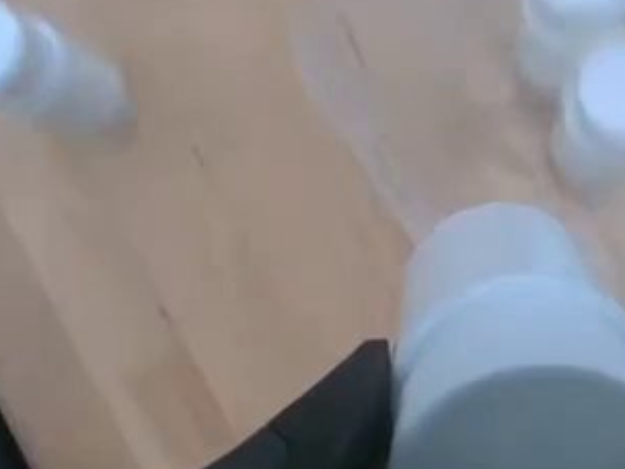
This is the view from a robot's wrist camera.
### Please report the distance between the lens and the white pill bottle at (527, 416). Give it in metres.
Approximately 0.072 metres

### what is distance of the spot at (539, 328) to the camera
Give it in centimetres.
Approximately 7.9 centimetres

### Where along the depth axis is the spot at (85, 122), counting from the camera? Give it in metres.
Approximately 0.322 metres

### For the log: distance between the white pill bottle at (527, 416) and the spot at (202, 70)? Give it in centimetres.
Approximately 28.6 centimetres

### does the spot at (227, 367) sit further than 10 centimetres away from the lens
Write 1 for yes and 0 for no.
1

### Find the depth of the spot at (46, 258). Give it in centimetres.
Approximately 34.3 centimetres

